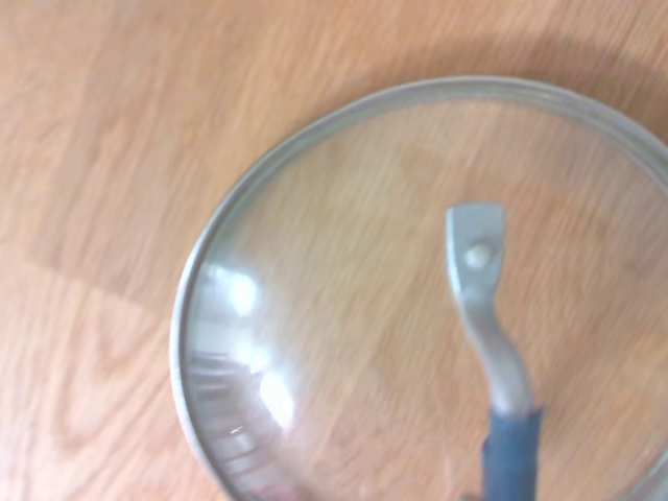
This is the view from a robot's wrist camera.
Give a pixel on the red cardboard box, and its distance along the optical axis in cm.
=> no red cardboard box in view
Point to the lid, then give the depth in cm.
=> (344, 312), 18.6 cm
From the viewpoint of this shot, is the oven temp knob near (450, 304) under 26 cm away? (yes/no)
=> no oven temp knob in this image
